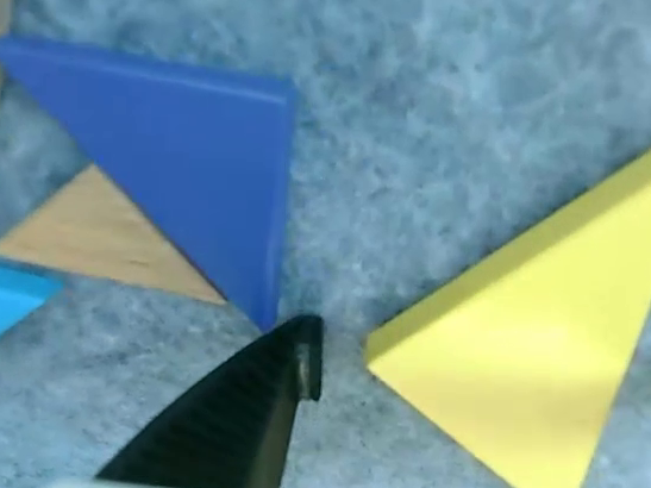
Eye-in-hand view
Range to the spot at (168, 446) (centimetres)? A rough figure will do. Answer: 8 cm.
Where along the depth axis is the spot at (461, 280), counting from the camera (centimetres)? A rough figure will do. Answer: 10 cm.
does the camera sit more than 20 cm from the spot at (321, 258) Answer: Nope.
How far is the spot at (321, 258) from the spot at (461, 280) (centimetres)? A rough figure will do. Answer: 3 cm.
